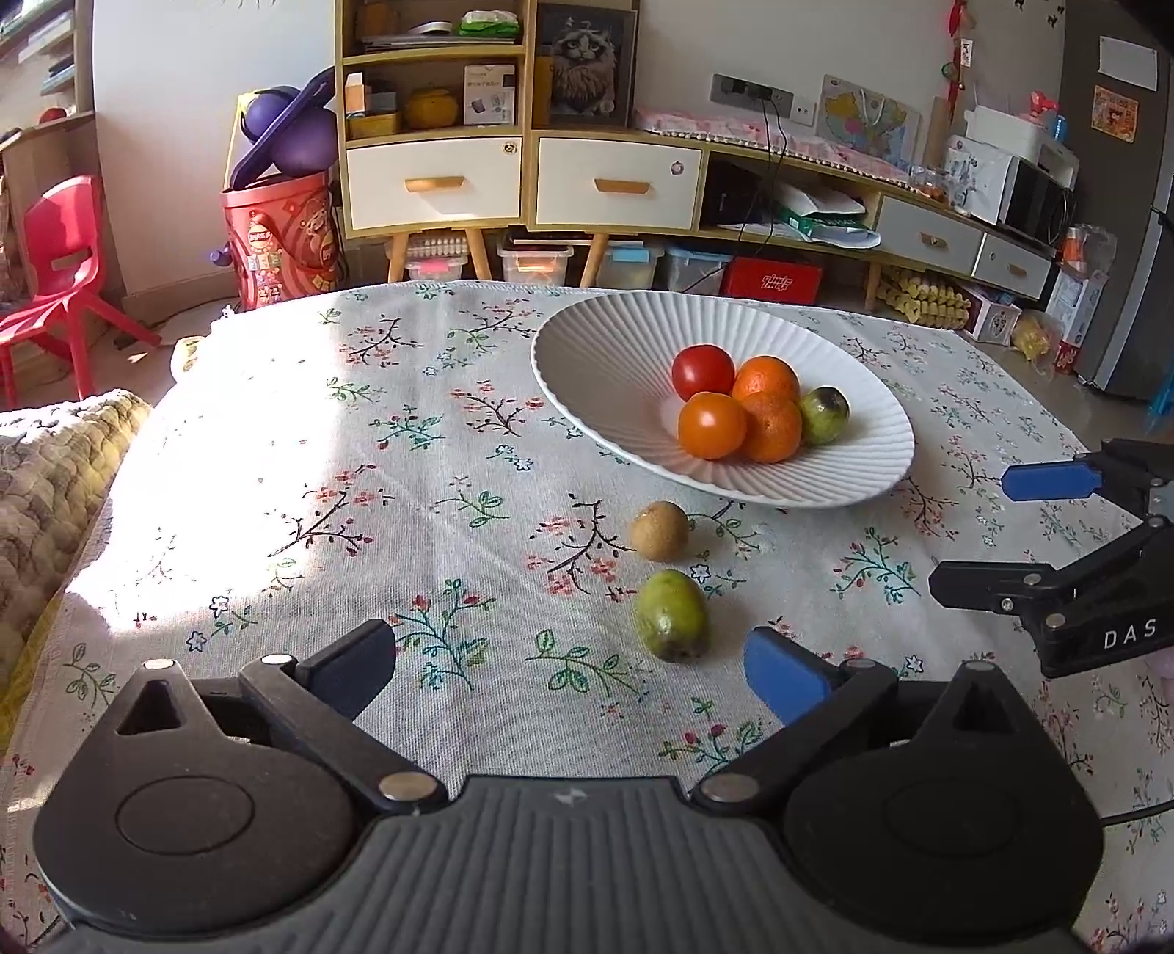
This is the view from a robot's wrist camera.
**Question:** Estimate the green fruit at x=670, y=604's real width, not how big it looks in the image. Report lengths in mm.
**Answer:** roughly 25 mm

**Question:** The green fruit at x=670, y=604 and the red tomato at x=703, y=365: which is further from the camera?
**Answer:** the red tomato

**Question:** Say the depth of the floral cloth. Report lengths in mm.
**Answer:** roughly 260 mm

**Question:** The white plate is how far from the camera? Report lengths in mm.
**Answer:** roughly 302 mm

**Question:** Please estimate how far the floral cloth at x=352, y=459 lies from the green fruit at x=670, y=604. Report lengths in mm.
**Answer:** roughly 172 mm

